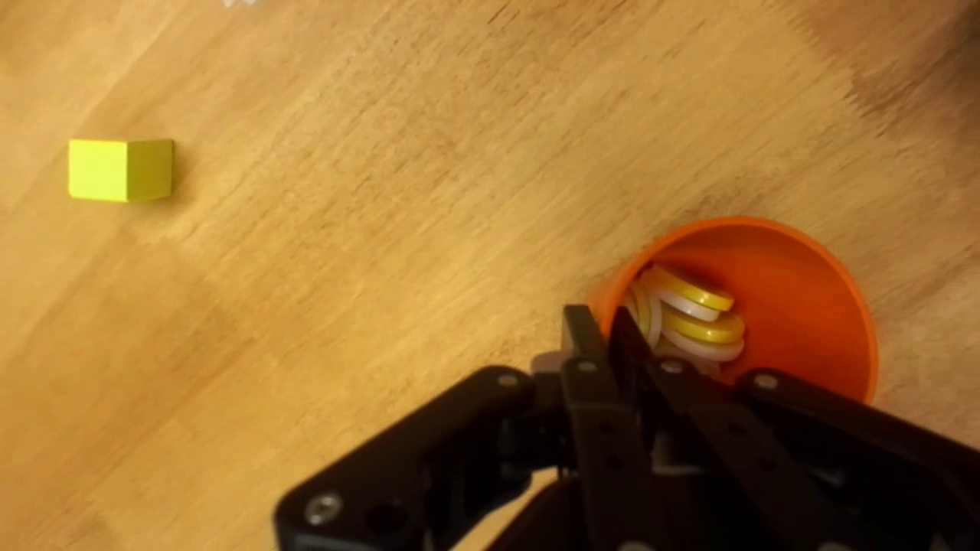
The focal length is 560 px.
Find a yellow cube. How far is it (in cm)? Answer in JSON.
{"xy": [120, 171], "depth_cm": 26.5}
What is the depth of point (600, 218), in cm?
24.2
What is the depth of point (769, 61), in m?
0.220
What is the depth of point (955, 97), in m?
0.206
